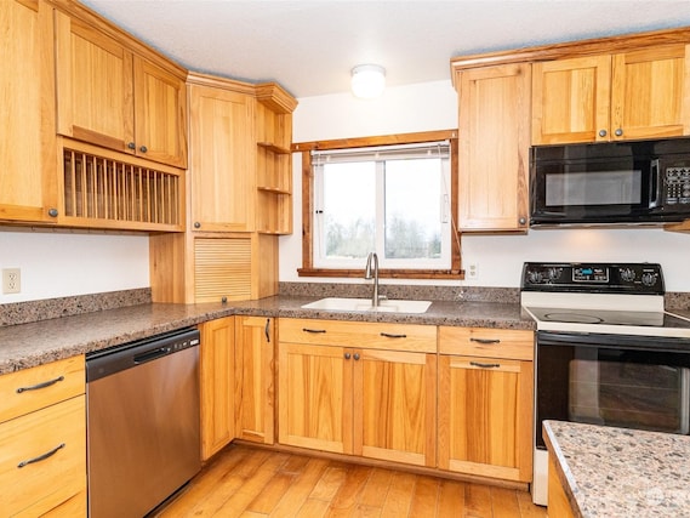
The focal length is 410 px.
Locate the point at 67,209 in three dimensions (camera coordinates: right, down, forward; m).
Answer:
(-1.29, -0.23, 1.93)

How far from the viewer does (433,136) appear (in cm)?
269

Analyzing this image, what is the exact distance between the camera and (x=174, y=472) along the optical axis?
1.98 m

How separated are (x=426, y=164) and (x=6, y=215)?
2236mm

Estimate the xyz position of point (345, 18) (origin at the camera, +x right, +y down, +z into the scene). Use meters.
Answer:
(0.00, -1.15, 1.98)

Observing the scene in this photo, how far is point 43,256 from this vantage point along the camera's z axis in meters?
2.04

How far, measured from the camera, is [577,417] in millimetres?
1883

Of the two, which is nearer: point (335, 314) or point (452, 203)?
point (335, 314)

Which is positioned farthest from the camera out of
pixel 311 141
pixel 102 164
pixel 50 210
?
pixel 311 141

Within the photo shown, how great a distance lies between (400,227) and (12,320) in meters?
2.18

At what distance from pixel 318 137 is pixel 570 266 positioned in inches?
72.3

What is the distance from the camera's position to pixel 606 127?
2.07 metres

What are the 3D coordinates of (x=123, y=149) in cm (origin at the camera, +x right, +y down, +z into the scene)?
(-110, -54, 206)

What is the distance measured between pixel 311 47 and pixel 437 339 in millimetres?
1701

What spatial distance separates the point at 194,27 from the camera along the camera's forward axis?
2058 millimetres

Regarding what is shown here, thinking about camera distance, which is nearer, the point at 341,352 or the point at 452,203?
the point at 341,352

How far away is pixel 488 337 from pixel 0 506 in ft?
6.43

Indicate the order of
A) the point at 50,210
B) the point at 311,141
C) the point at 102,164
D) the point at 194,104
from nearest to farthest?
1. the point at 50,210
2. the point at 102,164
3. the point at 194,104
4. the point at 311,141

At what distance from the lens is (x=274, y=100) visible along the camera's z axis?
106 inches

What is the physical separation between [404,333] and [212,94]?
1.84m

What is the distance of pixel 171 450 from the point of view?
6.43 feet

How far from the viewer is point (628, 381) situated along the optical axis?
5.97 feet

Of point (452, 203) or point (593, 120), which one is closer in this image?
point (593, 120)
